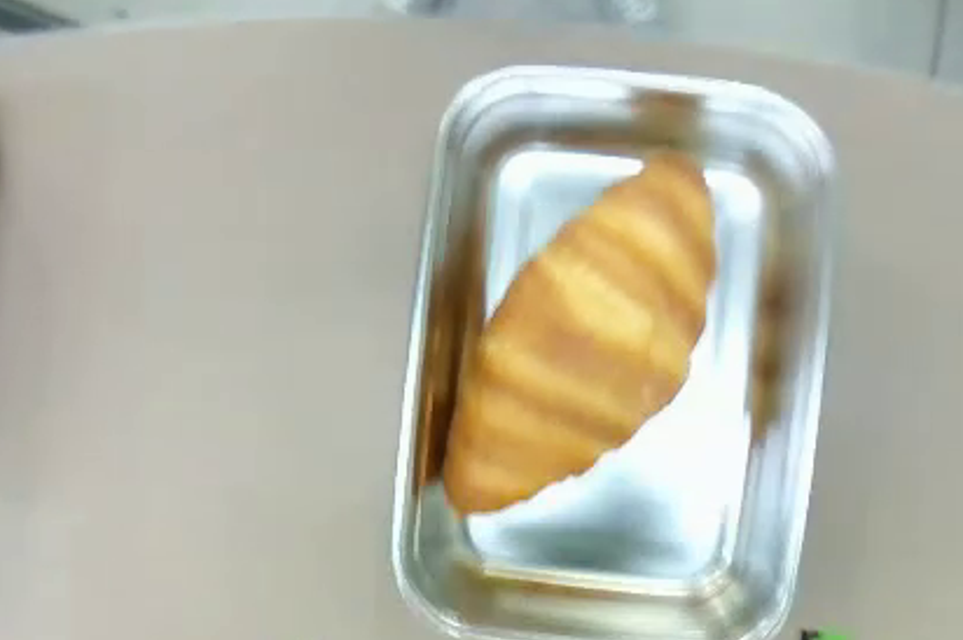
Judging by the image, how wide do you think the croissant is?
6.3 centimetres
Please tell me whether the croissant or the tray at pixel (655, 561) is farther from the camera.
the tray
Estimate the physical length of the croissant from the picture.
12.9 centimetres
